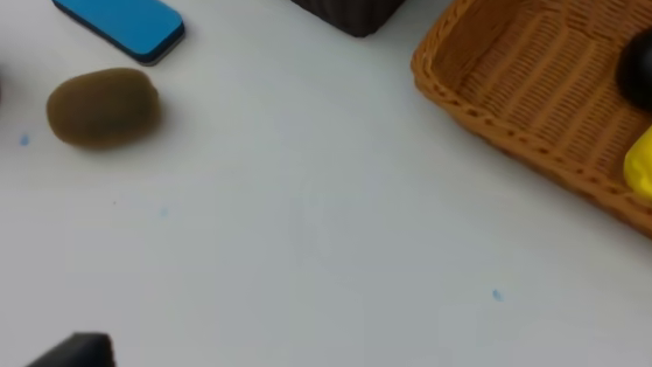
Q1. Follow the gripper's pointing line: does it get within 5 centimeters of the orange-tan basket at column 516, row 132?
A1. Nope

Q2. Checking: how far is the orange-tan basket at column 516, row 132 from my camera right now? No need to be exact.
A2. Estimated at 48 centimeters.

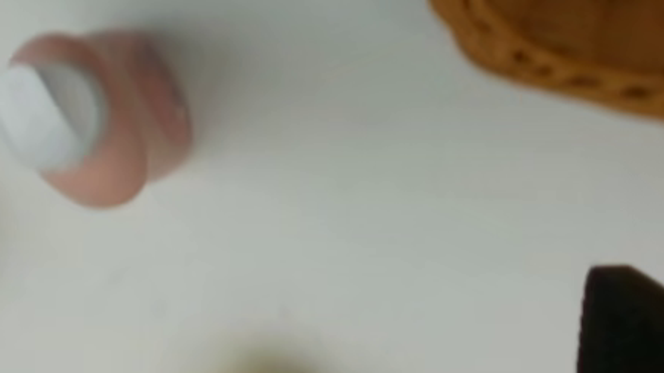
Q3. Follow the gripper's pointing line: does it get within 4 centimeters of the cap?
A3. Nope

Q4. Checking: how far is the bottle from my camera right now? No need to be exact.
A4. Estimated at 25 centimeters.

